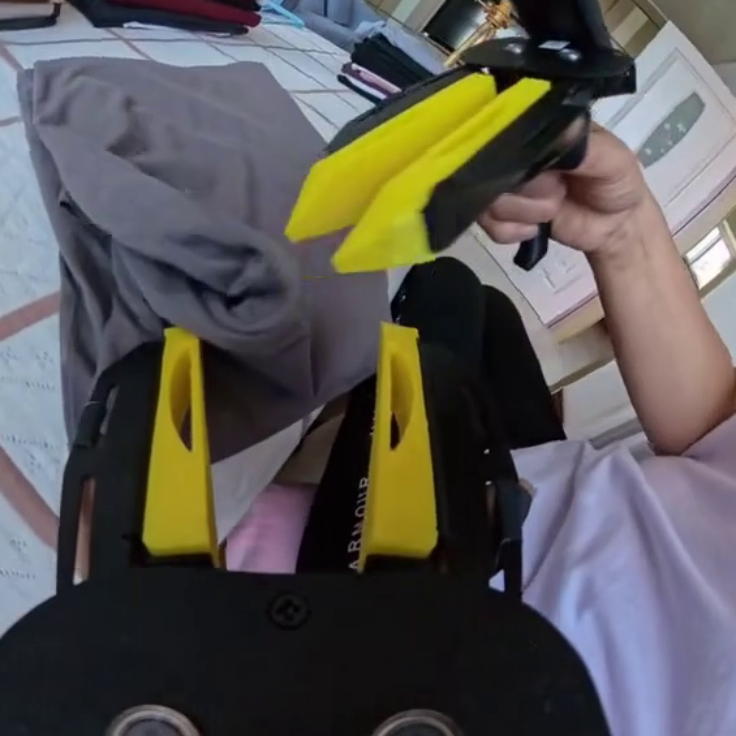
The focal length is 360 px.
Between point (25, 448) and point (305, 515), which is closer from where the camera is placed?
point (25, 448)

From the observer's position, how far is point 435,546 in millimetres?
70

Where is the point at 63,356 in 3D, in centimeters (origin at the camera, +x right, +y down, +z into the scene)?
(-14.7, -0.3, 13.6)

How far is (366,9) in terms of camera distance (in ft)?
8.78

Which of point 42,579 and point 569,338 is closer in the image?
point 42,579

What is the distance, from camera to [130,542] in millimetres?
56

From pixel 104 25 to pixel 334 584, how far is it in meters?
0.72

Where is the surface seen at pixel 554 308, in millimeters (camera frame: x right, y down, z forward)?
(1450, -418, 2655)

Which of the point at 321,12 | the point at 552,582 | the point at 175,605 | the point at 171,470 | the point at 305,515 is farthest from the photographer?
the point at 321,12

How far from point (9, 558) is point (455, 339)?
48.4cm

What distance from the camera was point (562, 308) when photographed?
2627 mm

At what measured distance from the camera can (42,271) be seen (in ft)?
0.47

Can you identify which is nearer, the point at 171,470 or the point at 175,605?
the point at 175,605

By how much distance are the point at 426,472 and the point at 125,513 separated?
2.54 inches

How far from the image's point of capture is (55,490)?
4.76 inches

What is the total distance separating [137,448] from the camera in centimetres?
7.0

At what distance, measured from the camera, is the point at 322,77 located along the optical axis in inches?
25.87

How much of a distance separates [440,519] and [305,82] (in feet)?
2.54

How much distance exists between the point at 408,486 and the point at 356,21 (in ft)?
14.14

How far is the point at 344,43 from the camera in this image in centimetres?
231.9

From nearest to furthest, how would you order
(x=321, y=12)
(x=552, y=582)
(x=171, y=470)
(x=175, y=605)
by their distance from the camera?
(x=175, y=605) → (x=171, y=470) → (x=552, y=582) → (x=321, y=12)

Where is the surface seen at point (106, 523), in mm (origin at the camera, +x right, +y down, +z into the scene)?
(-50, 33, 57)

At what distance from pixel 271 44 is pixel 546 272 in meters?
2.43
